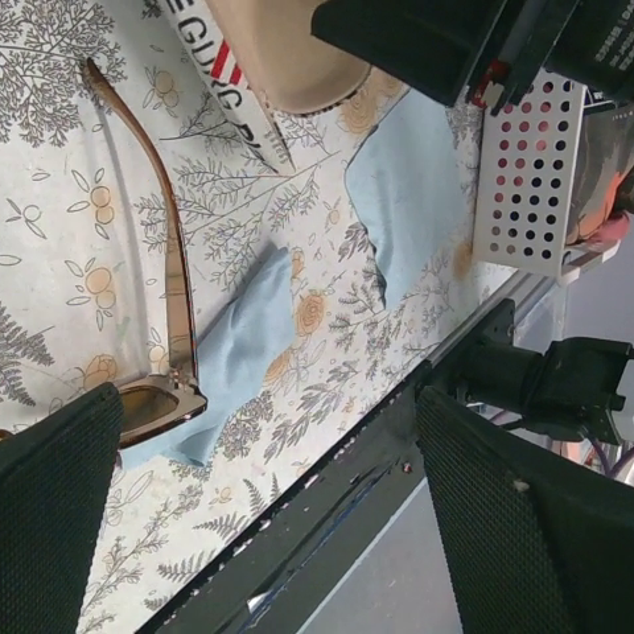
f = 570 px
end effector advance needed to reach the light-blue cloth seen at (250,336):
0.117 m
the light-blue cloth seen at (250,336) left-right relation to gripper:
left
